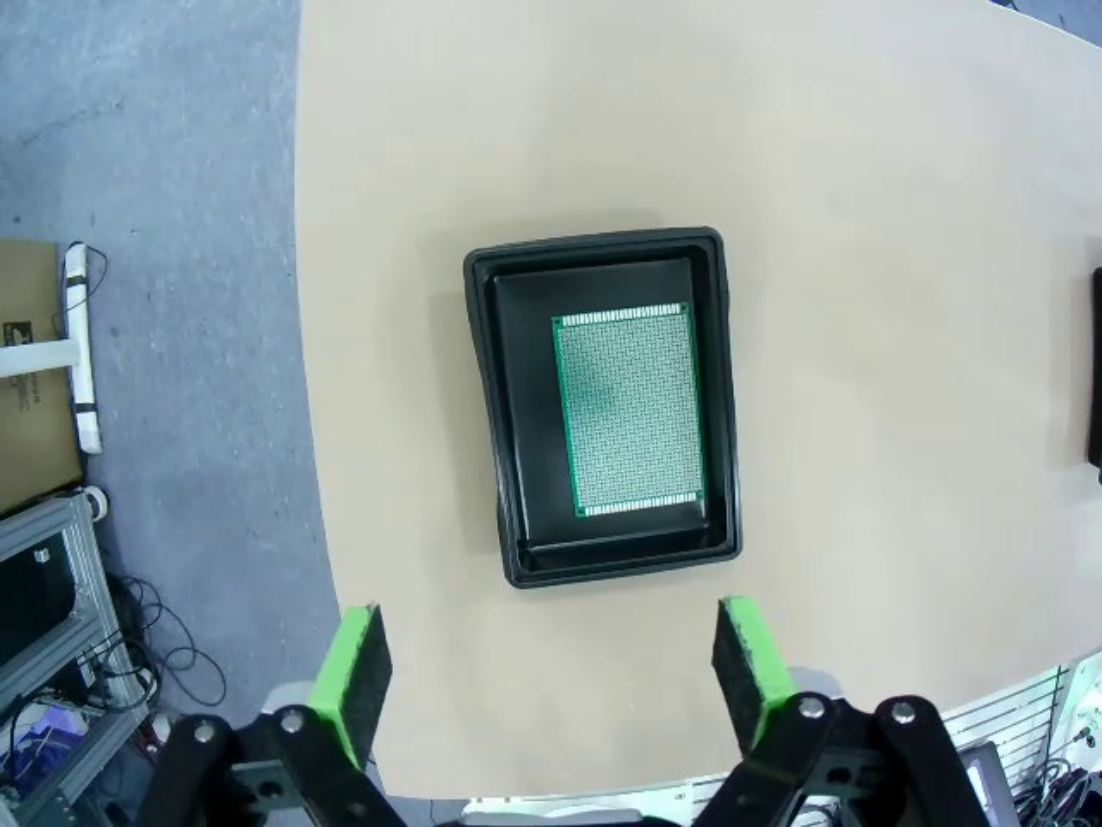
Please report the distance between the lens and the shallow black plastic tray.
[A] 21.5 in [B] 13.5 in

[B] 13.5 in

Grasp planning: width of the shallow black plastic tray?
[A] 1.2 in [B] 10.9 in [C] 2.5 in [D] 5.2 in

[D] 5.2 in

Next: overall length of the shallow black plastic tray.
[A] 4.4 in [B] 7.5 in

[B] 7.5 in

